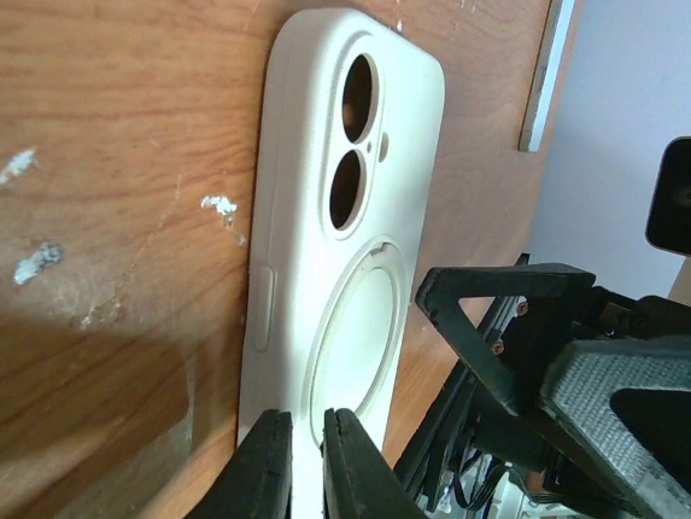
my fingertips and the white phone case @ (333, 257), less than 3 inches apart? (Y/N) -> Y
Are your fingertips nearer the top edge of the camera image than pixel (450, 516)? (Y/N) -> Y
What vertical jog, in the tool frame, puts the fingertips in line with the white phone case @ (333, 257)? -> 1.3 inches up
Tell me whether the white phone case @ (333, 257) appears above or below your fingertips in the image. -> above
